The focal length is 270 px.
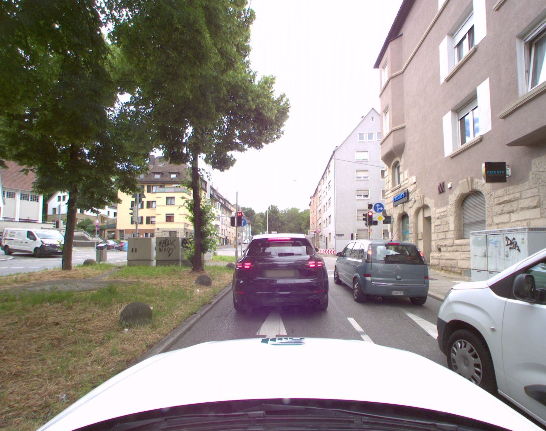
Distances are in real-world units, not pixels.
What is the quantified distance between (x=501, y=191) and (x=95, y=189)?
13034 mm

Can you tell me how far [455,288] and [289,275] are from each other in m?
2.72

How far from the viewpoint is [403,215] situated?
1600cm

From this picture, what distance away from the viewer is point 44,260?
16.4 m

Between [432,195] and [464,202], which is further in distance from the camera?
[432,195]

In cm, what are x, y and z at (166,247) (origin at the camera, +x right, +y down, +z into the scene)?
(-503, 155, 1269)

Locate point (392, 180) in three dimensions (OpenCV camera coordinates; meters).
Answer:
(7.60, -2.14, 16.92)

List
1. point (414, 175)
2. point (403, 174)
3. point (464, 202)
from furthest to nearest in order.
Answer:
point (403, 174), point (414, 175), point (464, 202)

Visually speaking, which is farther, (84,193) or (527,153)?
(84,193)

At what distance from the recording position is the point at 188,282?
8027mm

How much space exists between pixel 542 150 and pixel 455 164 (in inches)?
144

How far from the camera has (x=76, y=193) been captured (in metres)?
10.1

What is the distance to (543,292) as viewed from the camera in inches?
79.9

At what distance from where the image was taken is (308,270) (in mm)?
4852

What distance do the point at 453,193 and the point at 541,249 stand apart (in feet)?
33.2

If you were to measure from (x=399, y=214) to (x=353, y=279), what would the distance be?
425 inches

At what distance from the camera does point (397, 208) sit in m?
16.0

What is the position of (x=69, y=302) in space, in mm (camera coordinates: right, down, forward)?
(-3728, 1596, 4876)

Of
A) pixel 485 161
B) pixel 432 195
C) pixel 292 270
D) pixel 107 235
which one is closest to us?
pixel 292 270

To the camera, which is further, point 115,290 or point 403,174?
point 403,174

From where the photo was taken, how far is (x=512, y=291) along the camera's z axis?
1.94m

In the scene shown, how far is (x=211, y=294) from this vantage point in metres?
6.82

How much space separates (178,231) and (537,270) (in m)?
49.0
